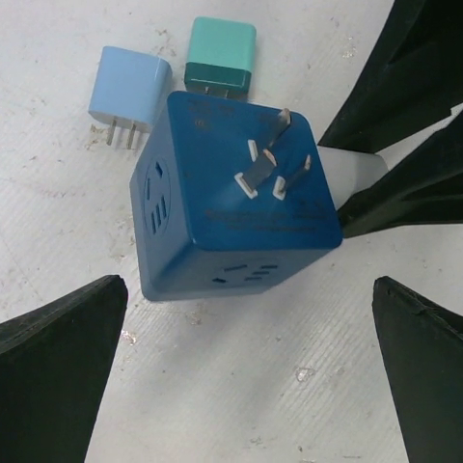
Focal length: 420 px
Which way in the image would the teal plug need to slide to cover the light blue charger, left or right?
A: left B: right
A
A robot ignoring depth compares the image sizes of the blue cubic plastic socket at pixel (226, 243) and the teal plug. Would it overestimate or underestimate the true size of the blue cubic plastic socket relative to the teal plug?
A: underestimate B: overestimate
B
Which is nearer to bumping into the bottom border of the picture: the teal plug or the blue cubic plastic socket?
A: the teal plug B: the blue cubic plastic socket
B
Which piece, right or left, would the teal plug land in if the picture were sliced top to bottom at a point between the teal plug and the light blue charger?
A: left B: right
B
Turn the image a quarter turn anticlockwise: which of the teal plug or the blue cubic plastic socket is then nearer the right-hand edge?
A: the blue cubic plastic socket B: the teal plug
A
